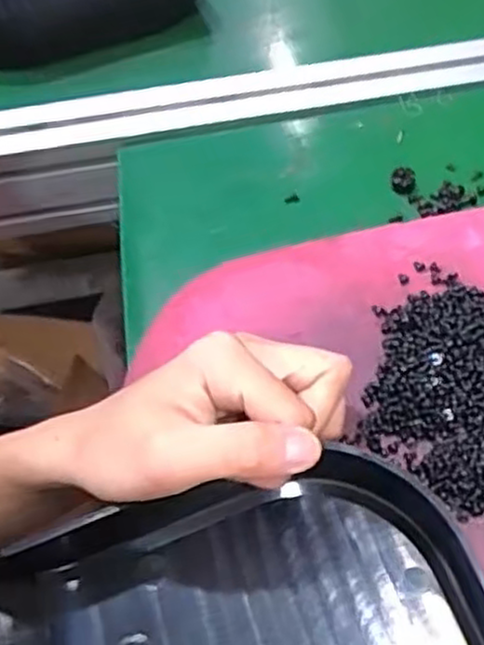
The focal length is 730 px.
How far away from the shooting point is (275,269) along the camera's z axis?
1.297 feet

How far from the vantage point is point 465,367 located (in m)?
0.34

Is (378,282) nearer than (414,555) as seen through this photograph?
No

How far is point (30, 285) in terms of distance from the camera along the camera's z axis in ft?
3.92

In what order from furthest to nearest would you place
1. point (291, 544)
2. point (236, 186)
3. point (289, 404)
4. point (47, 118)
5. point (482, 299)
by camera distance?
point (47, 118)
point (236, 186)
point (482, 299)
point (291, 544)
point (289, 404)

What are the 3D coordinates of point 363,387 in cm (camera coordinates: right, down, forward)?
(6.0, 3.1, 35.4)

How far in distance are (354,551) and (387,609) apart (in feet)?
0.09

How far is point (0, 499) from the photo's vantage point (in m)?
0.35

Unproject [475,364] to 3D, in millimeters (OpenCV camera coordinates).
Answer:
(113, 20, 344)

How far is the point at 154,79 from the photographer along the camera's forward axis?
0.50 m

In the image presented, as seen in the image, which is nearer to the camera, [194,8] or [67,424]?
[67,424]

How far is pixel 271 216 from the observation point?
429 millimetres

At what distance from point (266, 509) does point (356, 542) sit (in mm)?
42

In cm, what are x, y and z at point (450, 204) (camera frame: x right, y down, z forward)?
(12.2, -6.9, 41.2)

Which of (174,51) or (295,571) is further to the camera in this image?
(174,51)

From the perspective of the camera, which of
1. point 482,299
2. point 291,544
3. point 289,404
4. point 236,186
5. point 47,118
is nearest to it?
point 289,404

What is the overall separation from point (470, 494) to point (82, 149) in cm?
32.1

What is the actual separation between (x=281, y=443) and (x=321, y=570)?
7.6cm

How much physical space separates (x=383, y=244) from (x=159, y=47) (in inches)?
9.48

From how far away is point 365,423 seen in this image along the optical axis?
0.34 m

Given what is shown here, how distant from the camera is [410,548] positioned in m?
0.32

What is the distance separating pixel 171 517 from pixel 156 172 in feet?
0.69

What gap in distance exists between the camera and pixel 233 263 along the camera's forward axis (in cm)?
40.4
